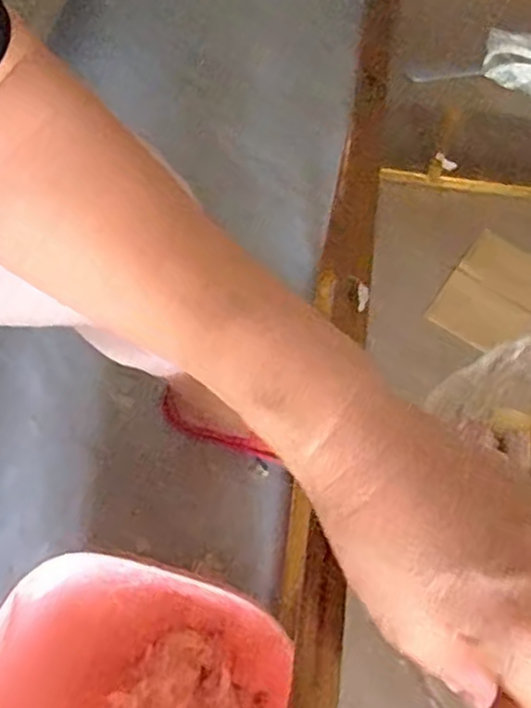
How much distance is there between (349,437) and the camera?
0.802ft

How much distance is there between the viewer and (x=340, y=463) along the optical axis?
24.2cm

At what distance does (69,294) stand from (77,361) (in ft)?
1.71

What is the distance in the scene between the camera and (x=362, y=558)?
242 millimetres

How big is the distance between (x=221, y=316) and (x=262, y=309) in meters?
0.02

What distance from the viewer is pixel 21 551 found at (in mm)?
744

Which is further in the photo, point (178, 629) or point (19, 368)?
point (19, 368)

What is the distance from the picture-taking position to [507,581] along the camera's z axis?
0.738ft

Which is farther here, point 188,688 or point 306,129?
point 306,129

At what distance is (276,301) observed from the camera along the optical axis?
0.862 feet

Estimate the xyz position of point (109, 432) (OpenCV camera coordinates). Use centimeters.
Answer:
(-17.6, 8.1, 78.1)

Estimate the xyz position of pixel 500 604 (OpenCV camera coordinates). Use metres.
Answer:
(0.072, 0.075, 0.224)

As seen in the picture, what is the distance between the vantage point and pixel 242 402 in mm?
256

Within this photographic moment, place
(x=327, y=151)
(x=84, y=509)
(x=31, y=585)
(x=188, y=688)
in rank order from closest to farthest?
(x=31, y=585) < (x=188, y=688) < (x=84, y=509) < (x=327, y=151)

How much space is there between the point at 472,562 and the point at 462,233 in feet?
2.55

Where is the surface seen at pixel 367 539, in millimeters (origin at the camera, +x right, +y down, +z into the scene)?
(34, 60, 240)

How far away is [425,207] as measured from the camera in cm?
95.7

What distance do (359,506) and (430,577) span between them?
3.1 cm

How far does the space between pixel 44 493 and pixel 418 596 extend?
60.1cm

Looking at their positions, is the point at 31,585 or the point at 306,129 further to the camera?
the point at 306,129

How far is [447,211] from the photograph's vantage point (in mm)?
957

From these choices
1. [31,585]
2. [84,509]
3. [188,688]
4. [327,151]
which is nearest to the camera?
[31,585]

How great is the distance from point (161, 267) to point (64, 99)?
88 millimetres
